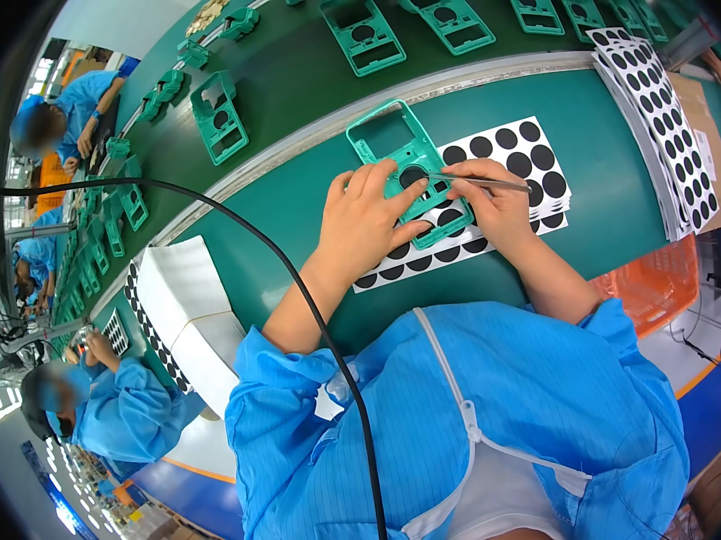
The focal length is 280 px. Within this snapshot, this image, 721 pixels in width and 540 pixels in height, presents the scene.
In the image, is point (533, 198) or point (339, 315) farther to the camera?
point (339, 315)

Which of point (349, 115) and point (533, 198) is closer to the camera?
point (533, 198)

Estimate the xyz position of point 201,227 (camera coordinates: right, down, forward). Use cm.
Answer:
(-29.1, -8.0, 44.8)

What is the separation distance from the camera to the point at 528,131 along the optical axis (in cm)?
27.6

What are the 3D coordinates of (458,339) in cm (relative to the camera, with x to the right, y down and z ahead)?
(8.1, 5.7, 21.5)

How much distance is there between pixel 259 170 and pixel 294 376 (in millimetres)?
314

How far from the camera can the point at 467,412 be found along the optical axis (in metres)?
0.176

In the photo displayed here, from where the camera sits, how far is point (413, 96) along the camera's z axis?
1.053 feet

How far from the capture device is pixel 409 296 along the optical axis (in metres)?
0.361

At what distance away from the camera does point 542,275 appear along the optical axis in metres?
0.256

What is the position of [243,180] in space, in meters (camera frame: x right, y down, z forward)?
(-0.192, -0.147, 0.413)

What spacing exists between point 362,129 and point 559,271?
0.302m

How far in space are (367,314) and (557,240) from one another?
10.84 inches

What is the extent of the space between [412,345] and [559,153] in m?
0.304

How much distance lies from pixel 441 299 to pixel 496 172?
0.182 meters

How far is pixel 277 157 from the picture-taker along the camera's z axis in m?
0.391

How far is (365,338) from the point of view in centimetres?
38.0

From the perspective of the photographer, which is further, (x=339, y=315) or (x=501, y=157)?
(x=339, y=315)

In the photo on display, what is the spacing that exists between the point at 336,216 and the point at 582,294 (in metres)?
0.294

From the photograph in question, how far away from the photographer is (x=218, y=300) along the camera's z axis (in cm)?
41.9

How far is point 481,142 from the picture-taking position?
29.8cm
